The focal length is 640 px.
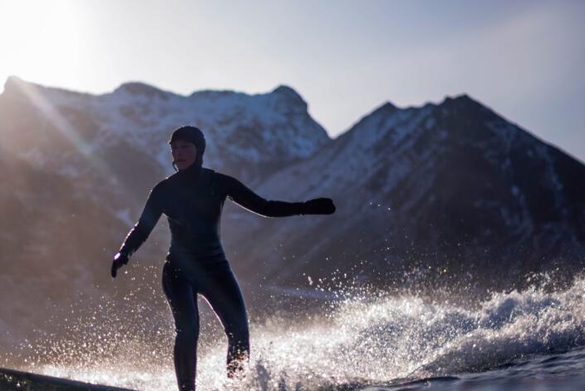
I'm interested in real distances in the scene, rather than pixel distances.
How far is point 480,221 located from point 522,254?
5602mm

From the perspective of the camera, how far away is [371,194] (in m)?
78.1

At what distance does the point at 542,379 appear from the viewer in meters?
3.60

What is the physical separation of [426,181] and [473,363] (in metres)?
73.6

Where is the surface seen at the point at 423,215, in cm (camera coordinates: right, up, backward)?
(1439, -236, -7326)

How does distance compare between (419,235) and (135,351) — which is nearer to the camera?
(135,351)

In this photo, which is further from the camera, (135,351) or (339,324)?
(135,351)

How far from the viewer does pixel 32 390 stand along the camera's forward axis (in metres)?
5.03

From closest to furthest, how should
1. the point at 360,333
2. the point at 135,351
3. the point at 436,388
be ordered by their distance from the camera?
the point at 436,388 → the point at 360,333 → the point at 135,351

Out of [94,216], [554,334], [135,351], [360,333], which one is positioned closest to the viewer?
[554,334]

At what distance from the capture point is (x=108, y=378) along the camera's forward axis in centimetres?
880

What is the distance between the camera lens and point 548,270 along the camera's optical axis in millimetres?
64994

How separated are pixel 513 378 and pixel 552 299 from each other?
3487 millimetres

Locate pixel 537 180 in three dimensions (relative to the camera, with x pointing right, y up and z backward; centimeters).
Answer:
(2838, 154, -7864)

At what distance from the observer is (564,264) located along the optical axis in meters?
67.7

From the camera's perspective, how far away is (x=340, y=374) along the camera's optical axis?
5043mm

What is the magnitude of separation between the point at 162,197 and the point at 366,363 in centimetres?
245

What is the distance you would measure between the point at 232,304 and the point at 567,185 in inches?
3134

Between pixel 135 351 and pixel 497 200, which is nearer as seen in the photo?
pixel 135 351

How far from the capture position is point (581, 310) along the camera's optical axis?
5.72 metres

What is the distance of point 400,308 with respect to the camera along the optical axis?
8061 millimetres

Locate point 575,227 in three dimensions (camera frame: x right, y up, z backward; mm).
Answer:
(30849, -3664, -73922)

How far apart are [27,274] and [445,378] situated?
79.1ft
